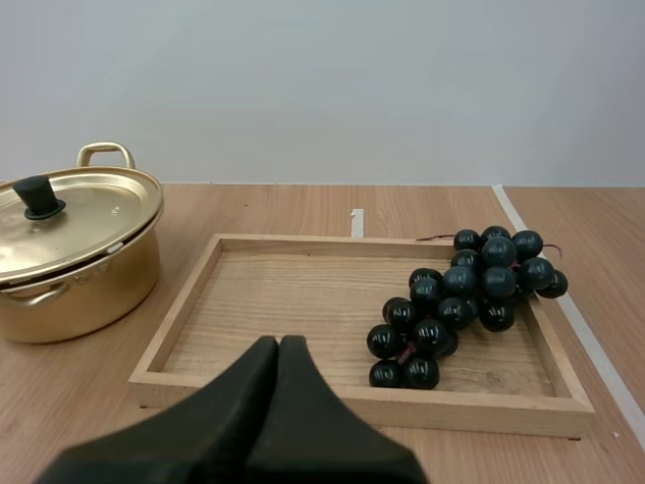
The distance between the camera and the spot at pixel (574, 74) comes out to 39.3 centimeters.
The distance between the camera and the spot at pixel (318, 274) comes out to 32.9 centimeters.
The distance between the camera and the spot at pixel (213, 196) comes out to 47.0 centimeters.
The distance between the camera and the spot at pixel (293, 40) comes out to 40.0 centimeters.
The distance between the camera and the spot at pixel (291, 212) comes out to 43.0 centimeters.
The distance between the camera and the spot at pixel (94, 22) comes out to 40.7 centimeters.
The direct distance between the spot at pixel (291, 212) and the spot at pixel (574, 74) works out to 32.0 centimeters.
